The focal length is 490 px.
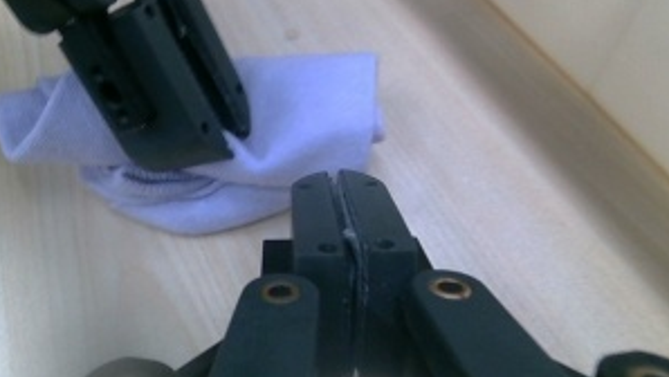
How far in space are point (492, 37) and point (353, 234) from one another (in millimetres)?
130

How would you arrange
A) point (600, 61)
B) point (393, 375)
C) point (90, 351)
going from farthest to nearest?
point (600, 61) → point (90, 351) → point (393, 375)

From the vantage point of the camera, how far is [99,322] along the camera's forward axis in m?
0.126

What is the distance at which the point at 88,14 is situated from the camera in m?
0.087

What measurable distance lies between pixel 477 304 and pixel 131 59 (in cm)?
8.0

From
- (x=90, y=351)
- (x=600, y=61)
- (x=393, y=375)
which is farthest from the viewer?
(x=600, y=61)

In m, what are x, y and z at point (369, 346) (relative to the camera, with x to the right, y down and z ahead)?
(0.005, 0.022, 0.069)

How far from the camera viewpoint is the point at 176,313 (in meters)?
0.127

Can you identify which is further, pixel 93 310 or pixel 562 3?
pixel 562 3

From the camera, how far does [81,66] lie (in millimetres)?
95

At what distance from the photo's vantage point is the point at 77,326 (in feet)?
0.411

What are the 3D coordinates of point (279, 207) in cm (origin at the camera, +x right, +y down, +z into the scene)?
(-1.6, 0.5, 13.6)

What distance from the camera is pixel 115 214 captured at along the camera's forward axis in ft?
0.466

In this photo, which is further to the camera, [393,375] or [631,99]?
[631,99]

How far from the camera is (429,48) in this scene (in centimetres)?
17.4

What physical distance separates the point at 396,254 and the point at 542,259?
0.269 ft

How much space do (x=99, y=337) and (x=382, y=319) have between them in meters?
0.091

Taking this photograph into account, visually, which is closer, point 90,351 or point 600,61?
point 90,351

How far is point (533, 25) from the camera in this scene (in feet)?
0.543

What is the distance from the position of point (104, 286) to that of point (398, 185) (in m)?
0.089

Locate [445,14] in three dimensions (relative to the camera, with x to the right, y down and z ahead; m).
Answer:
(0.040, -0.064, 0.182)

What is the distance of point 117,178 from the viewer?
0.133m
